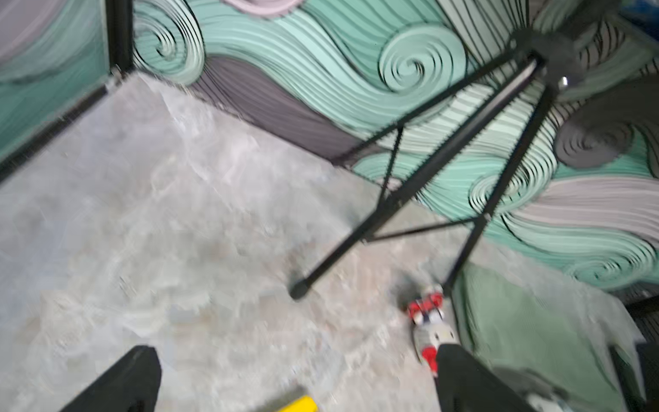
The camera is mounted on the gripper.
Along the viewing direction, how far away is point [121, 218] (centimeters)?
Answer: About 29.8 centimeters.
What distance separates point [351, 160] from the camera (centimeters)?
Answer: 54.8 centimeters from the camera.
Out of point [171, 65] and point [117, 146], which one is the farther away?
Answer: Point [171, 65] lies farther out.
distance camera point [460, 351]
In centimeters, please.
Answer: 9.2 centimeters or so.
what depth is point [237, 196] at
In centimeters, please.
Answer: Roughly 39.1 centimeters from the viewpoint.
